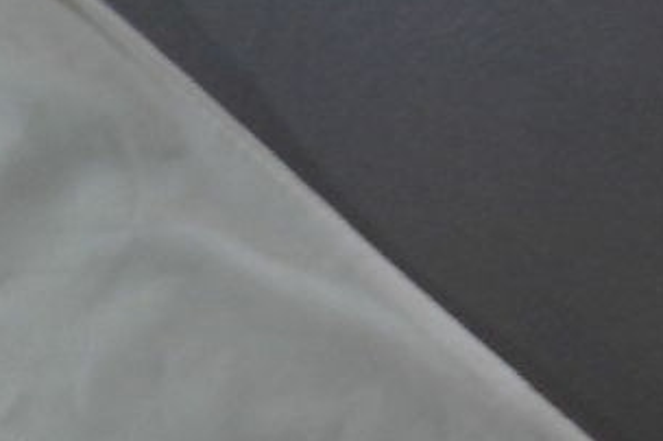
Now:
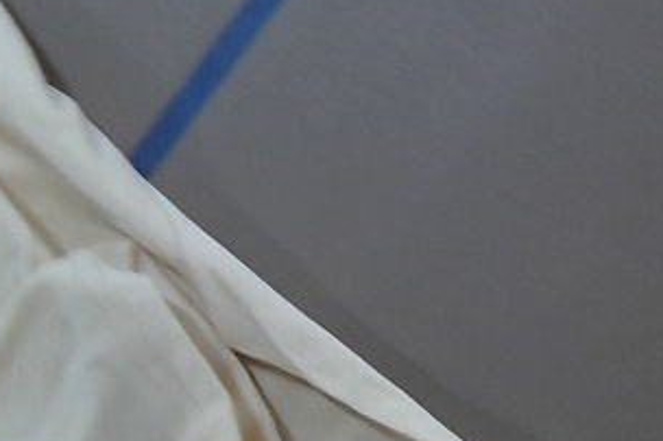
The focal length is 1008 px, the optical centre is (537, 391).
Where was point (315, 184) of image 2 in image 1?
out of view
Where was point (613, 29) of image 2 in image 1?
out of view
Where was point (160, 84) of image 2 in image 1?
out of view
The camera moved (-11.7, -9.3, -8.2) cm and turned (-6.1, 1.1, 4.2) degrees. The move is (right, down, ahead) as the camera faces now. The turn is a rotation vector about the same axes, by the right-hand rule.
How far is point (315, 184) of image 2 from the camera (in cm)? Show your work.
In image 1: out of view, so can't triangulate
Estimated depth ≈ 30.5 cm
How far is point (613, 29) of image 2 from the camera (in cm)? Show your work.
In image 1: out of view, so can't triangulate
Estimated depth ≈ 29.1 cm
